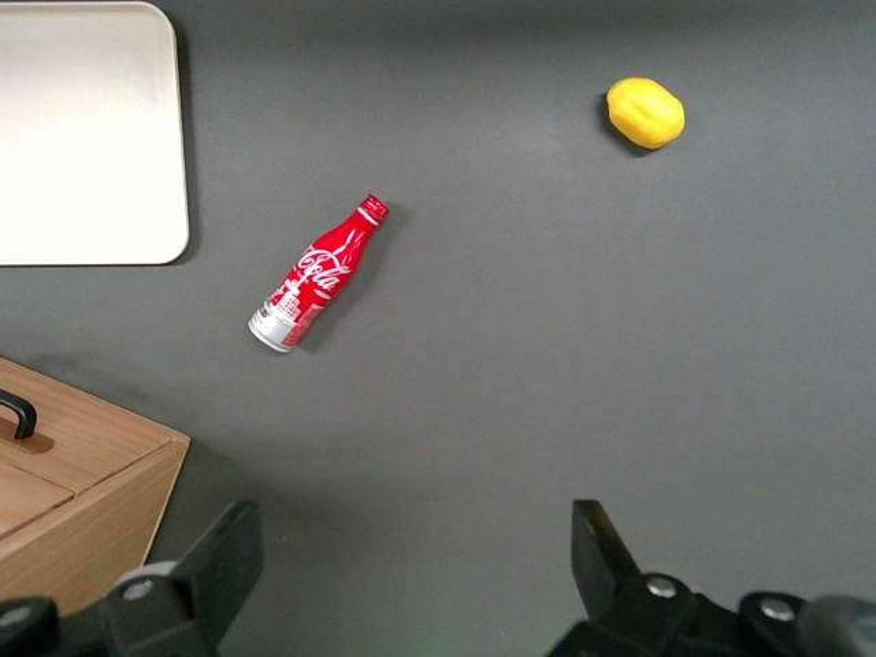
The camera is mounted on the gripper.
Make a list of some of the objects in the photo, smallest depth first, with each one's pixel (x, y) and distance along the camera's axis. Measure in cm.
1. wooden box: [84, 497], 42.4 cm
2. yellow lemon: [642, 110], 51.4 cm
3. red Coca-Cola bottle: [325, 268], 52.5 cm
4. white tray: [92, 167], 57.0 cm

